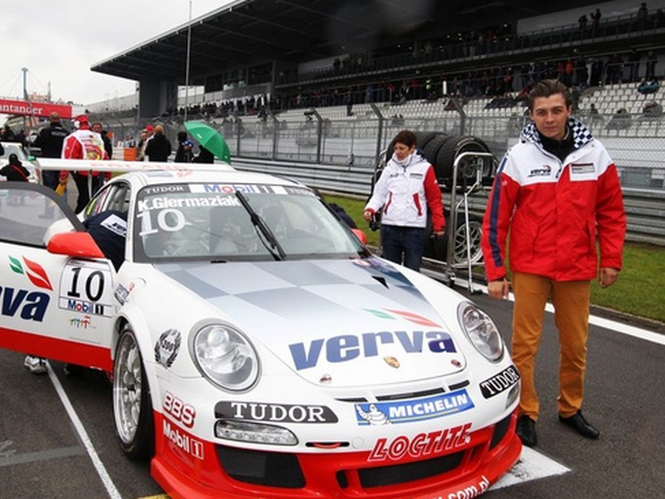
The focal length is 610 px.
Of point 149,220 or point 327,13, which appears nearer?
point 149,220

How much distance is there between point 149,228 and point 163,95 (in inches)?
2376

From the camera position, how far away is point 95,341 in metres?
3.25

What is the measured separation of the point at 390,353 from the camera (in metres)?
2.42

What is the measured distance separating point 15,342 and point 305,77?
1564 inches

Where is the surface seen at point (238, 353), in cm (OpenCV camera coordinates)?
(-37, 40, 236)

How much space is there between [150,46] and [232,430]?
154ft

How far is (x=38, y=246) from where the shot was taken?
353 centimetres

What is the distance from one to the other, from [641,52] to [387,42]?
16530 mm

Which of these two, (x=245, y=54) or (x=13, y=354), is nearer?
(x=13, y=354)

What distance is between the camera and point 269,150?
20.9m

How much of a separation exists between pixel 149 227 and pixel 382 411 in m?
1.79

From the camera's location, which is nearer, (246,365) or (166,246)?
(246,365)

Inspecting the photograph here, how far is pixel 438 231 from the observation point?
570 centimetres

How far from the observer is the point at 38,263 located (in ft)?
11.2

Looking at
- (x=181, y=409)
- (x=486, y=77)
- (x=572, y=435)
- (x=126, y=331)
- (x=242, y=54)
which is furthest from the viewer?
(x=242, y=54)

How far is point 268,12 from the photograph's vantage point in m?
32.7

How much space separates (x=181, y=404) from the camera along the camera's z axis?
2307mm

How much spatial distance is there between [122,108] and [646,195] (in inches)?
2442

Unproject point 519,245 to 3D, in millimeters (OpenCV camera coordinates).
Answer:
(1013, -22, 3334)

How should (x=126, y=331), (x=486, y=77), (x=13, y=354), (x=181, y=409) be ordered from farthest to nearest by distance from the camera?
(x=486, y=77) → (x=13, y=354) → (x=126, y=331) → (x=181, y=409)

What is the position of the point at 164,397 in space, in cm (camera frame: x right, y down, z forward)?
(-67, 59, 241)

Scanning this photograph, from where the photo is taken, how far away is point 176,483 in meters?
2.30
